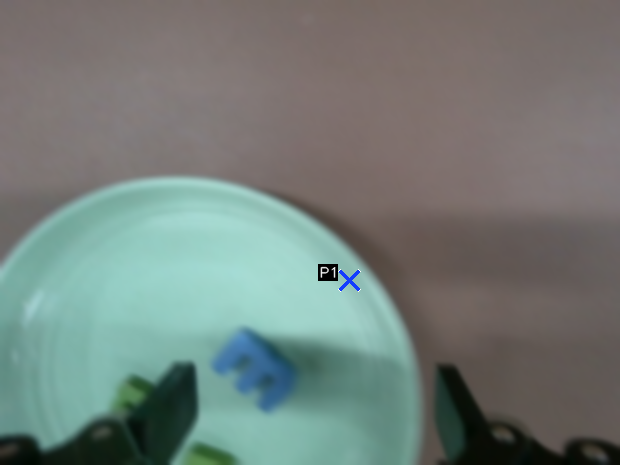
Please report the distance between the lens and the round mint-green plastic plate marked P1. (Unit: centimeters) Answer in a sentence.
The round mint-green plastic plate marked P1 lies at roughly 18.3 cm from the camera.
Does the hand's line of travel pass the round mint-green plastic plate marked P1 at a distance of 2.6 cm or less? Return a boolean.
False
